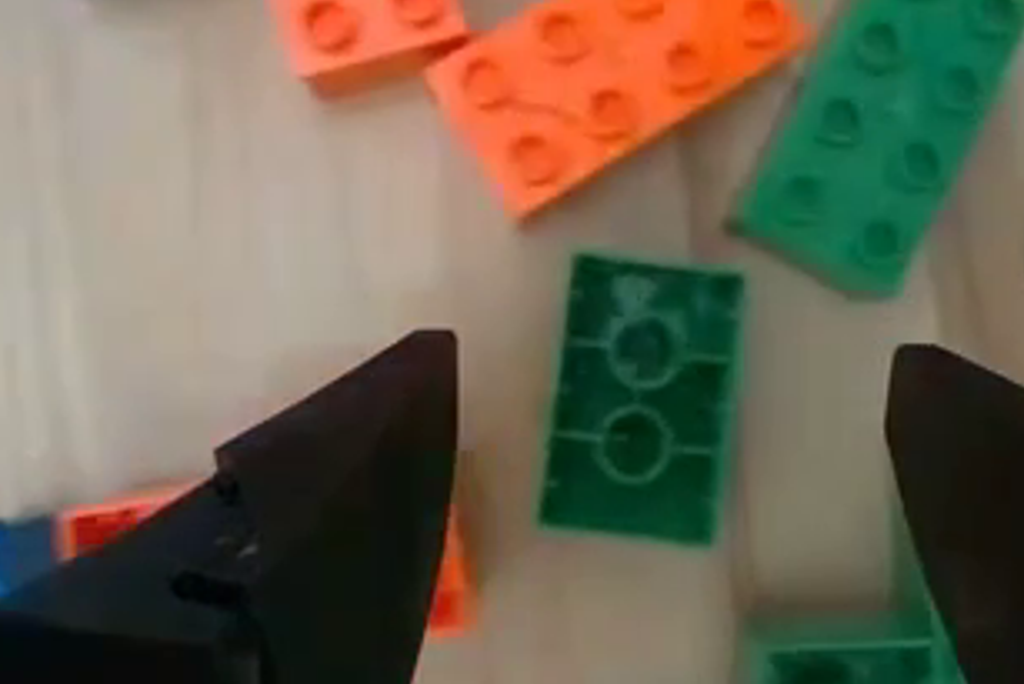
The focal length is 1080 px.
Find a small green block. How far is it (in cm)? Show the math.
Pixel: (645, 385)
Endpoints: (628, 536), (663, 265)
Apparent size = √((663 − 628)² + (536 − 265)²) = 273 px
Real size ≈ 4.6 cm
Depth = focal length × real size ÷ apparent size = 1080 × 4.6 ÷ 273 = 18.2 cm
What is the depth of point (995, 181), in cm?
21.4
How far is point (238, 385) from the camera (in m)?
0.20
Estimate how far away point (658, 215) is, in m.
0.21
